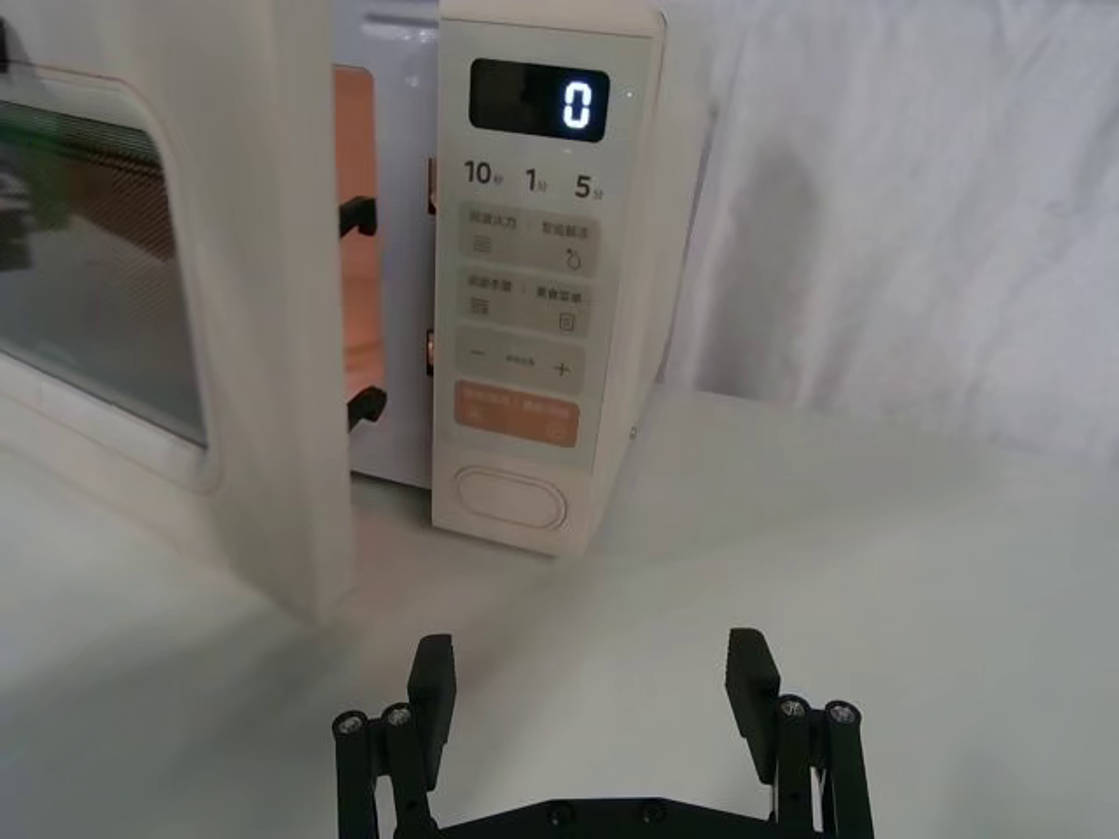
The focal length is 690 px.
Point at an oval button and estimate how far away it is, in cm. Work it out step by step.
Position in the image: (504, 495)
Endpoints: (454, 487), (566, 509)
Apparent size = sqrt((566 - 454)**2 + (509 - 487)**2) = 114 px
True size ~ 5.7 cm
Depth = focal length * true size / apparent size = 690 * 5.7 / 114 = 34.5 cm
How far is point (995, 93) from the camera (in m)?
0.500
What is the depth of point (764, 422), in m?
0.529
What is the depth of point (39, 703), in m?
0.262
